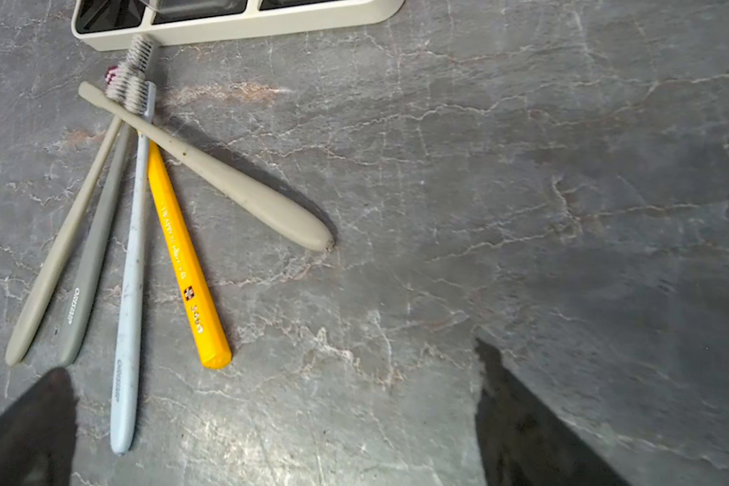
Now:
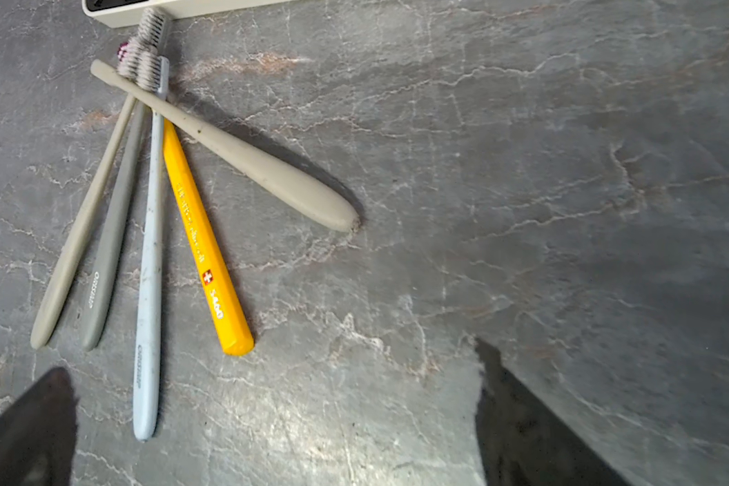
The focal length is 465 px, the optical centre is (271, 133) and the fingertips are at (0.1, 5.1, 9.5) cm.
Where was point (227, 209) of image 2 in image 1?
[208, 228]
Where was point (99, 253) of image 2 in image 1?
[79, 269]
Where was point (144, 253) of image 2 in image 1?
[126, 269]
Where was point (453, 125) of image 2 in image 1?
[418, 156]
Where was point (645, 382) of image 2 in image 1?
[580, 387]
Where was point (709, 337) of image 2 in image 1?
[632, 346]
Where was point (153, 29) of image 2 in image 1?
[141, 55]
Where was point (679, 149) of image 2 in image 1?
[608, 183]
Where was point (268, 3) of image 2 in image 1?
[252, 36]
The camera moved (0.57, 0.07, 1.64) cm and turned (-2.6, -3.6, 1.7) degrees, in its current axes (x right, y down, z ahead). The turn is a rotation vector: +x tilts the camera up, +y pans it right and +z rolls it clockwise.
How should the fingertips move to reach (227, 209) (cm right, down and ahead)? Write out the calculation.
Same point in image 1: (208, 228)
Lens distortion: small
Corrected for the turn = (208, 228) rotated by (2.6, 3.6, -1.7) degrees = (240, 207)
Parallax in x = 240 - 227 = 13 px
Pixels from centre = 240 - 271 = -31 px
Depth = (focal length * move right - pixels from centre * move ahead) / parallax = (465 * 0.57 - (-31) * 1.64) / 13 = (265.05 - (-50.84)) / 13 = 315.89 / 13 = 24.3 cm
Right of the camera ≈ -2.3 cm
Down from the camera ≈ 3.7 cm
From the fingertips = (right, down, depth) - fingertips = (-2.3, 3.7, 24.3) - (0.1, 5.1, 9.5) = (-2.4, -1.4, 14.8) cm
Is that point where the fingertips would close? no
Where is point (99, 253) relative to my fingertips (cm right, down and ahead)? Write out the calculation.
Same point in image 1: (79, 269)
Lens distortion: small
Corrected for the turn = (79, 269) rotated by (2.6, 3.6, -1.7) degrees = (118, 249)
Parallax in x = 118 - 99 = 19 px
Pixels from centre = 118 - 271 = -153 px
Depth = (focal length * move right - pixels from centre * move ahead) / parallax = (465 * 0.57 - (-153) * 1.64) / 19 = (265.05 - (-250.92)) / 19 = 515.97 / 19 = 27.2 cm
Right of the camera ≈ -10.1 cm
Down from the camera ≈ 6.5 cm
From the fingertips = (right, down, depth) - fingertips = (-10.1, 6.5, 27.2) - (0.1, 5.1, 9.5) = (-10.2, 1.4, 17.7) cm
Is that point where the fingertips would close? no
